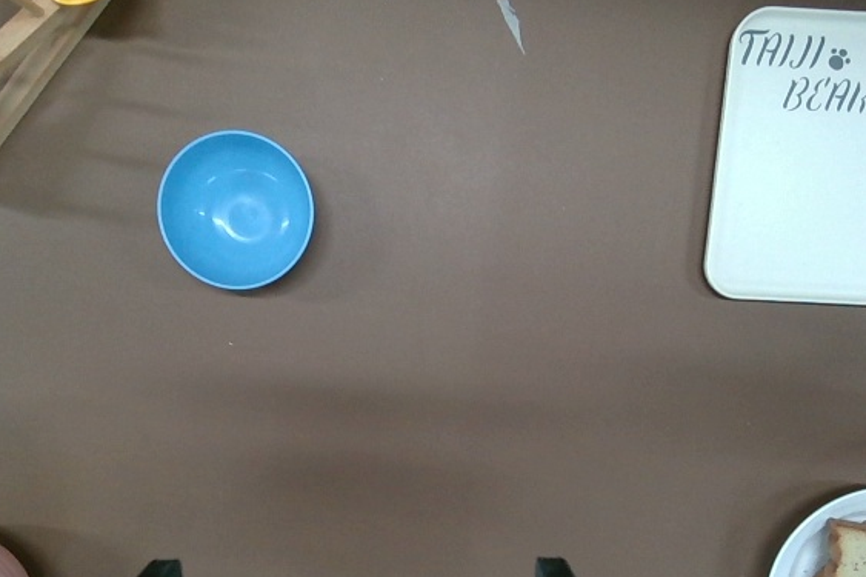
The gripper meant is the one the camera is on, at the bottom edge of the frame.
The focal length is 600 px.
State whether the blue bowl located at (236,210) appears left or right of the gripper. Left
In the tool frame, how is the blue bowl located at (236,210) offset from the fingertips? Left 14.0 cm / up 15.2 cm / forward 39.9 cm
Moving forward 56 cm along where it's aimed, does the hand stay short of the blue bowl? No
